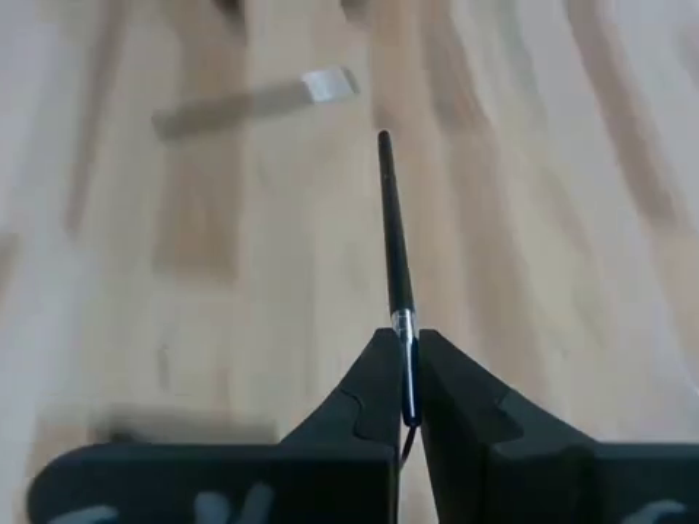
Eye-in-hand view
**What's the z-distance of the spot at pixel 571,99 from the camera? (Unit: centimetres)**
35.0

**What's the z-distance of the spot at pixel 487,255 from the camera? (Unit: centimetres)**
28.5

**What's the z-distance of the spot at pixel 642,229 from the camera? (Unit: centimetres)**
30.4

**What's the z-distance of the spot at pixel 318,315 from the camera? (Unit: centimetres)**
25.9

